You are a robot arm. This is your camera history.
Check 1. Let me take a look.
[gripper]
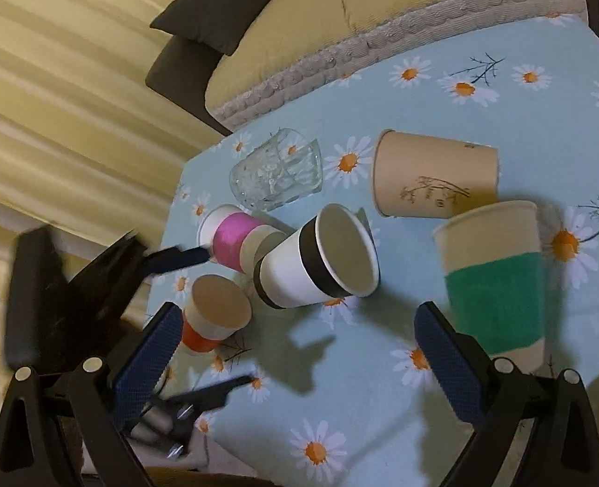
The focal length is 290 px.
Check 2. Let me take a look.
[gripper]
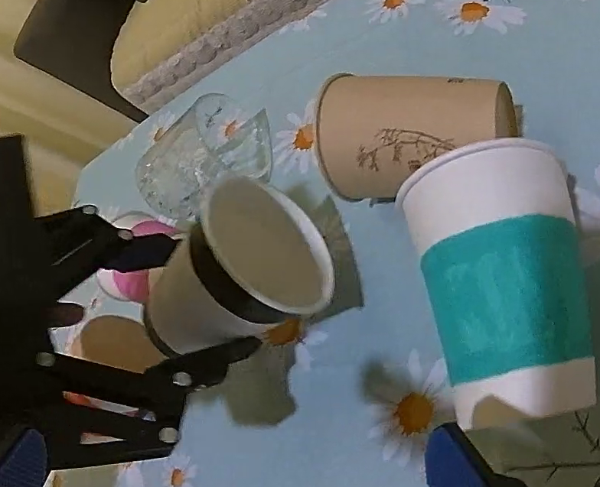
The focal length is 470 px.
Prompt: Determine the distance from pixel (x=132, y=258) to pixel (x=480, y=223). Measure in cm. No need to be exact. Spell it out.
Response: eighteen centimetres

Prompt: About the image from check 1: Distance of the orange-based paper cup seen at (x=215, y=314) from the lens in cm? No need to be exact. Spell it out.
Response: twenty-eight centimetres

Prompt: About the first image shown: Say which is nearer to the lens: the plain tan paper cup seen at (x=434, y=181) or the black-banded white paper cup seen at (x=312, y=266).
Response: the plain tan paper cup

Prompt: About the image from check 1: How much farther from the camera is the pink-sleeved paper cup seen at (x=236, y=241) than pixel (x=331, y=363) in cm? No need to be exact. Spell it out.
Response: five centimetres

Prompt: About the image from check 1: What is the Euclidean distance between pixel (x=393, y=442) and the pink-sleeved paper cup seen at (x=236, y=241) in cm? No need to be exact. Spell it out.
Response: twenty-four centimetres

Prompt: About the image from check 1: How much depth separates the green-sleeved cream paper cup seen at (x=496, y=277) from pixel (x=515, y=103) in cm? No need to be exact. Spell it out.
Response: six centimetres

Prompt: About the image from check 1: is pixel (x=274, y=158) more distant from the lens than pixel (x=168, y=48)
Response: nope

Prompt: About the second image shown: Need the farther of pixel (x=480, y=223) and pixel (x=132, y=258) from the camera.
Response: pixel (x=132, y=258)

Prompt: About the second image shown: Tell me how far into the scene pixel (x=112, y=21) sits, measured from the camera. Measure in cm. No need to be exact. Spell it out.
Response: ninety-two centimetres

